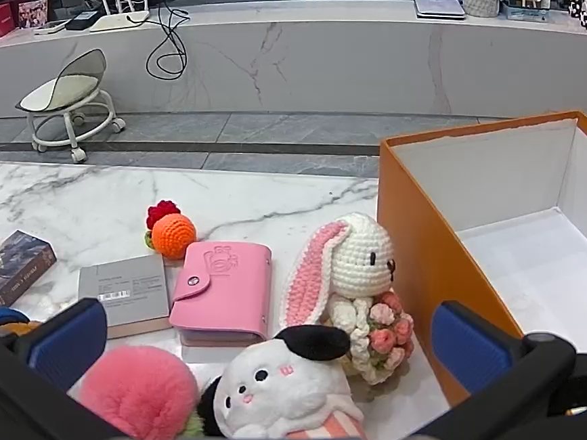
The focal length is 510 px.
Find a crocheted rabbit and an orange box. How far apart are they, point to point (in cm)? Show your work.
Crocheted rabbit: at (342, 279), depth ≈ 32.4 cm
Orange box: at (534, 221), depth ≈ 47.0 cm
Offset in the image plane ≈ 22.4 cm
Depth offset = 47.0 − 32.4 = 14.6 cm
Distance = √(offset in the image plane² + depth offset²) = √(22.4² + 14.6²) = 26.7 cm
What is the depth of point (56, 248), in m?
0.510
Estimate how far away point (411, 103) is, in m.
1.540
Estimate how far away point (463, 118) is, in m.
1.517
